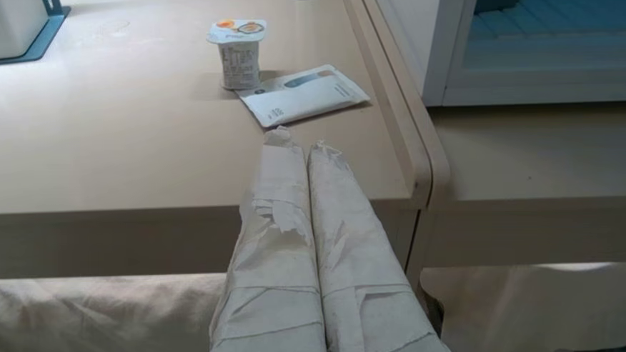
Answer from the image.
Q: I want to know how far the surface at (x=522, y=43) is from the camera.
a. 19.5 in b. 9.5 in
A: a
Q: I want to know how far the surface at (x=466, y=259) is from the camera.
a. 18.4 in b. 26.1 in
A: a
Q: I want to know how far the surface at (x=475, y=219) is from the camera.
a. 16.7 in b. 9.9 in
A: a
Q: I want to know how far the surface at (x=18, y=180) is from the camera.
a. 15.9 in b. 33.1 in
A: a
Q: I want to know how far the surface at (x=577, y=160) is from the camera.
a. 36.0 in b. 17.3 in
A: b
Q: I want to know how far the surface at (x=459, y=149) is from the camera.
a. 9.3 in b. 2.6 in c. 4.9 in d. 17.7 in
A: d
